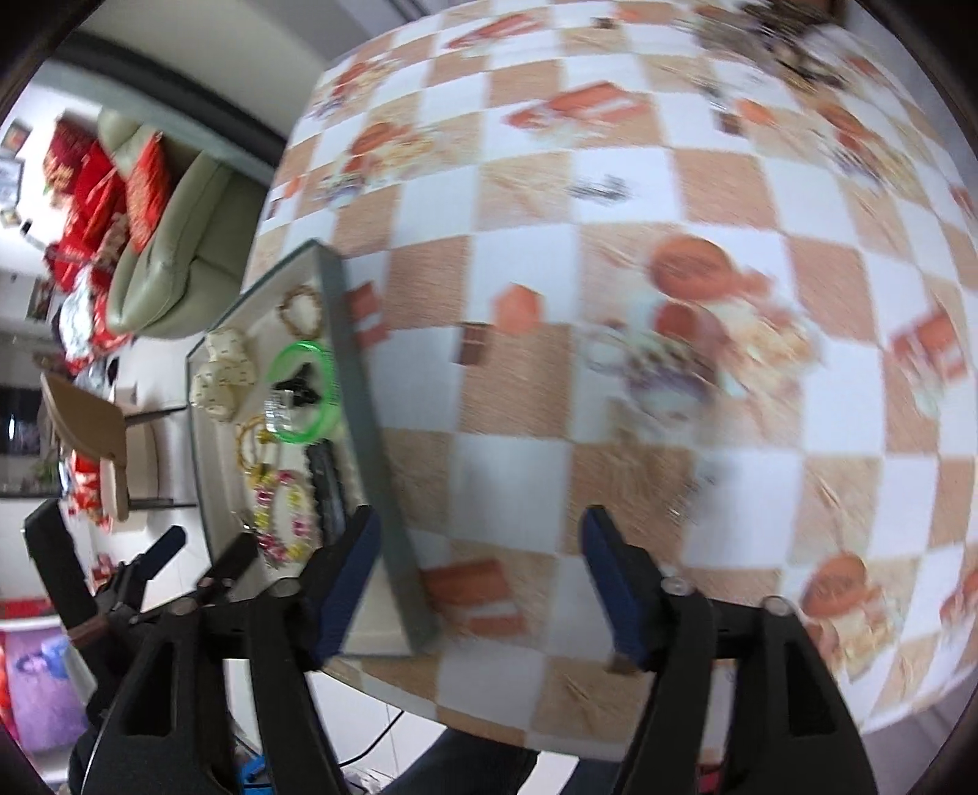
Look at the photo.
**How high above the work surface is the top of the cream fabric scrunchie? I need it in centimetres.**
roughly 6.3 cm

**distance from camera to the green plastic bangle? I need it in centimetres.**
roughly 24.5 cm

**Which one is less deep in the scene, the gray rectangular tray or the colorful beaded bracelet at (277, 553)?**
the gray rectangular tray

